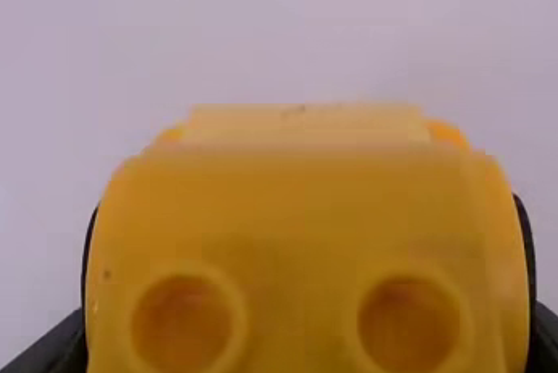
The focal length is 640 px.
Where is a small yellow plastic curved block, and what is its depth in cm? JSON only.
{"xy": [307, 273], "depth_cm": 6.6}
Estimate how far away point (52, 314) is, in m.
0.157
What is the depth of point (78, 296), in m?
0.159
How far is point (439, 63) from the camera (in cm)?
19.6
